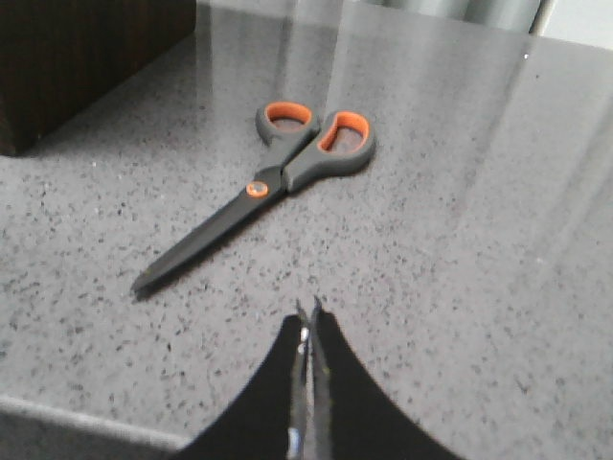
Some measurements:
The small grey-and-orange-handled scissors @ (268, 182) closer than 4 inches to the lens? (Y/N)
N
What is the distance between the camera and the point at (392, 416)?
2.8 inches
Please tell me the depth of the point at (84, 57) as seen from the camera.
10.4 inches
